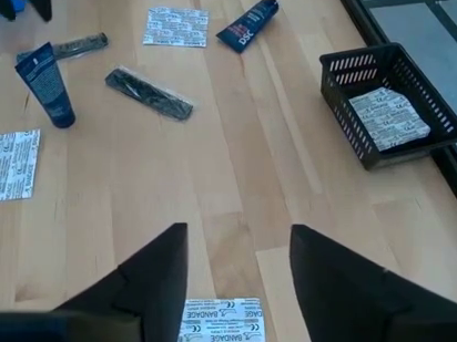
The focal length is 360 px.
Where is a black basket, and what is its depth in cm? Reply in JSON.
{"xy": [359, 70], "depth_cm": 46.4}
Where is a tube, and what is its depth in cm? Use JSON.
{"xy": [37, 69], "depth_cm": 36.6}
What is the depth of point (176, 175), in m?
0.411
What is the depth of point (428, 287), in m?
0.354
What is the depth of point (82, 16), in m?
0.544
